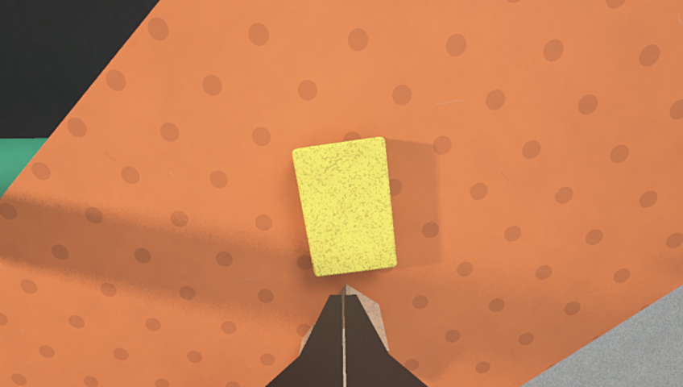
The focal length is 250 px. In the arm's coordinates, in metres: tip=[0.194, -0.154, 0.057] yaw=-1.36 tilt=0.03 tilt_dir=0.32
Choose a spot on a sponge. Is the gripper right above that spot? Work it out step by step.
Sponge: at (346, 205)
Going straight down, the gripper lands at: (342, 217)
Offset right in the image ≈ 0.004 m
Offset up in the image ≈ 0.010 m
Image right, in the arm's axes = (cos(yaw), sin(yaw)) = (cos(-1.36), sin(-1.36)) = (0.209, -0.978)
Image up, in the arm's axes = (-sin(yaw), cos(yaw)) = (0.978, 0.209)
Move = offset right · image right + offset up · image up = 0.004 · (0.209, -0.978) + 0.010 · (0.978, 0.209) = (0.011, -0.002) m
Target = tip + move = (0.194, -0.154) + (0.011, -0.002) = (0.205, -0.156) m
Distance to move = √(0.011² + (-0.002)²) = 0.011 m
Lined up (within 0.02 m)? 0.011 < 0.02, so yes
